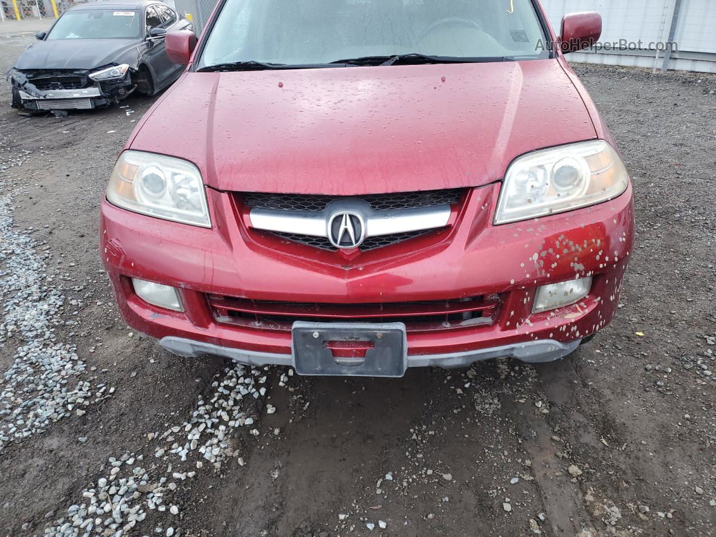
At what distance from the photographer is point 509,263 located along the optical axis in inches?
61.4

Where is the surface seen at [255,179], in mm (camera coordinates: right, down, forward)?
(-334, -292, 1656)

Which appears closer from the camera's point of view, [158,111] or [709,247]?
[158,111]

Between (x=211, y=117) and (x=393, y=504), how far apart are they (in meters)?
1.57

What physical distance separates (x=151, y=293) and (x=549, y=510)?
1.53 metres

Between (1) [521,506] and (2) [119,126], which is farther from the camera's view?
(2) [119,126]

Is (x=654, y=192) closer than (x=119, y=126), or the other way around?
(x=654, y=192)

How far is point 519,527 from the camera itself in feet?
5.24

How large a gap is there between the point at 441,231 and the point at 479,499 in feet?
2.96

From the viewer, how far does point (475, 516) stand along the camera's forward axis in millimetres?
1635

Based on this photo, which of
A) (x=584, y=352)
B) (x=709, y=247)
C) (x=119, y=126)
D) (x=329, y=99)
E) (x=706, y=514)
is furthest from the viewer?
(x=119, y=126)

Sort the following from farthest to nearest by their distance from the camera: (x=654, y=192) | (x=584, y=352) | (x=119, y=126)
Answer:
(x=119, y=126), (x=654, y=192), (x=584, y=352)

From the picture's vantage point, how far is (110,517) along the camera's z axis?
5.53ft

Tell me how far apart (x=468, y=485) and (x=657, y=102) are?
6902mm

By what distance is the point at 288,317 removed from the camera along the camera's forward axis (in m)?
1.73

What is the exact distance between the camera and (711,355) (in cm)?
228

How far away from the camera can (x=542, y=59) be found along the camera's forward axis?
7.77 ft

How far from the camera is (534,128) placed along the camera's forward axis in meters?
1.78

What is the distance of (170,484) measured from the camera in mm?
1792

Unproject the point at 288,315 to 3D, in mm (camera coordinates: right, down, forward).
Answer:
(-234, 159, 1701)

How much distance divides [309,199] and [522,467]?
1.20m

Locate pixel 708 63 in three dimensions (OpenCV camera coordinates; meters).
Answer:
(5.52, -3.23, 7.98)

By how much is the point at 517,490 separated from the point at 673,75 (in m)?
8.87
